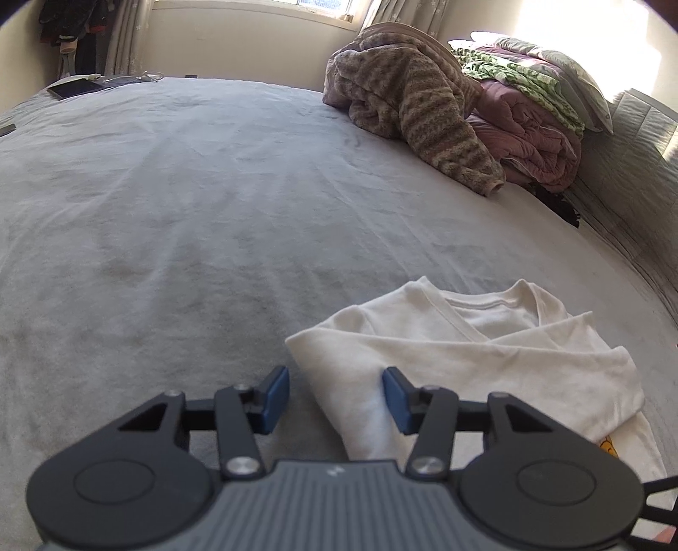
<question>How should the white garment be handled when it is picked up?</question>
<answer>It should be gripped gently by a fold of the fabric and lifted slowly to avoid stretching it.</answer>
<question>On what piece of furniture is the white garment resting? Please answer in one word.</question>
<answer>Bed</answer>
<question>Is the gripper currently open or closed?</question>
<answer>The gripper is open, with a gap between its two fingers.</answer>
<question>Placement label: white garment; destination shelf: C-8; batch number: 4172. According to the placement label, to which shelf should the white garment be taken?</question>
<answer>The white garment should be taken to shelf C-8.</answer>
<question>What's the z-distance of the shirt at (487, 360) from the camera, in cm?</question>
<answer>19.5 centimetres</answer>
